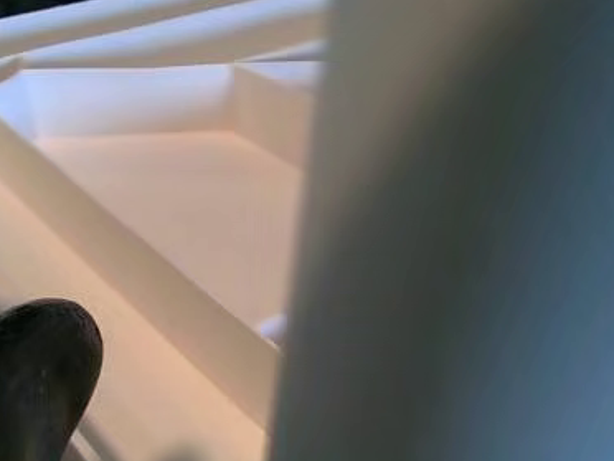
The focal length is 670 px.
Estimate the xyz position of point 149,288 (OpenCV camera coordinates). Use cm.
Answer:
(-4.5, 1.7, 18.8)

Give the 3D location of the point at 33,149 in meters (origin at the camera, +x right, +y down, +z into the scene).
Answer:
(-0.097, -0.029, 0.231)

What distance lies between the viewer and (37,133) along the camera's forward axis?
0.911 feet

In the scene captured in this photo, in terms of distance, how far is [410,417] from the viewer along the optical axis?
5.7 cm

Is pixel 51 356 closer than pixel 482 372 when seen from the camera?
No

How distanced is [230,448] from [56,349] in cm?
8.0

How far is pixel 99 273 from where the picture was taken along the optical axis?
0.204 m

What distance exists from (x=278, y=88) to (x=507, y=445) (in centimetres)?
25.5

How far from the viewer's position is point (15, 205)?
23.4 centimetres

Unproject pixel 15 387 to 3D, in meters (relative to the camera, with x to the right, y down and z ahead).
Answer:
(-0.032, 0.017, 0.070)

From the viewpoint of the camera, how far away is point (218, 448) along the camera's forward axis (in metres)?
0.152

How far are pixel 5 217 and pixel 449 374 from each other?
210mm

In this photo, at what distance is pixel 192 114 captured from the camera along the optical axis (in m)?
0.298

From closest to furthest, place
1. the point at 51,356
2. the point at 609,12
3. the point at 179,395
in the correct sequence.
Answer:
the point at 609,12 < the point at 51,356 < the point at 179,395

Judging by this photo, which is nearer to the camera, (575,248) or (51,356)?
(575,248)

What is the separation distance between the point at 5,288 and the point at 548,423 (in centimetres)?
17.9

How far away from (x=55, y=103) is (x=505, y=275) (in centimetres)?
26.9

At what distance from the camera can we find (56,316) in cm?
9.0

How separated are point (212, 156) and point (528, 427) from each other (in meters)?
0.245

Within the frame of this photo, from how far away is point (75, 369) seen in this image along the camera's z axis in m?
0.085

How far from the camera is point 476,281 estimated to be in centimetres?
5.2

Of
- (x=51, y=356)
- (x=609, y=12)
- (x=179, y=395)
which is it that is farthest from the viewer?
(x=179, y=395)
